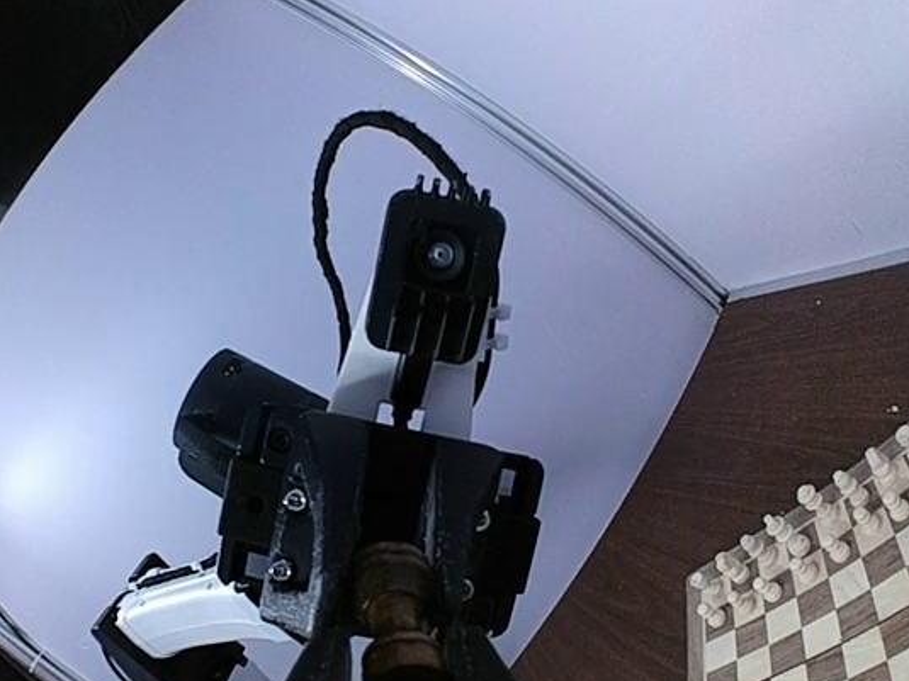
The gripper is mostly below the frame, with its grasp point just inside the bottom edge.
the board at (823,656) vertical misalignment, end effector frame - down by 0.22 m
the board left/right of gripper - right
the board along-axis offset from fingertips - 0.11 m
